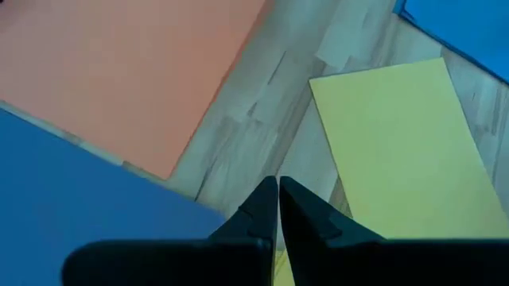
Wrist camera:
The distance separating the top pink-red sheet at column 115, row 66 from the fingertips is 25.3 centimetres.
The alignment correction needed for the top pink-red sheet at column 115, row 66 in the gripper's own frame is 16.2 centimetres left and 4.2 centimetres up.
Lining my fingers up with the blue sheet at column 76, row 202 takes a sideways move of 17.7 centimetres left.
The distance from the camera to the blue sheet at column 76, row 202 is 23.7 centimetres.
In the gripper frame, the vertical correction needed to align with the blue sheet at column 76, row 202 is 7.5 centimetres down.
